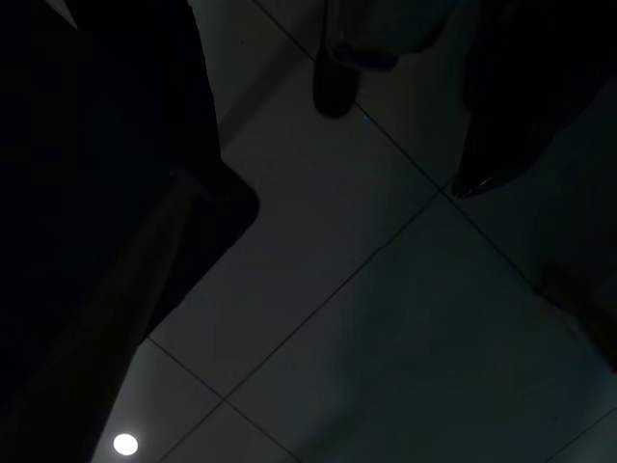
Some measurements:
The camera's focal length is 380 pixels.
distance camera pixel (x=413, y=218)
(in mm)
664 mm.
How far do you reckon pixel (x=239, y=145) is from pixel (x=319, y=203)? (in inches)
6.5 in.
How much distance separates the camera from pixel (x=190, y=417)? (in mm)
799 mm.
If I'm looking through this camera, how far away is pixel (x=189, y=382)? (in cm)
77.7 cm.
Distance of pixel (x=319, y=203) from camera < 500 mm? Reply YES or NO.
NO.
